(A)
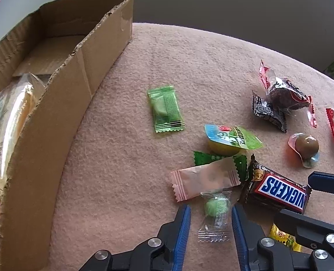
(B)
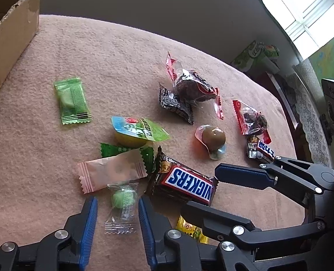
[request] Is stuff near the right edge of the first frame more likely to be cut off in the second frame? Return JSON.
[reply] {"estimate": "no"}
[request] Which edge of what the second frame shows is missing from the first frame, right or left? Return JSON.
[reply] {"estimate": "right"}
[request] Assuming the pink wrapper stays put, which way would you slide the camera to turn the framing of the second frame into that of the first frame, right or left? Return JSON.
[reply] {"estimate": "left"}
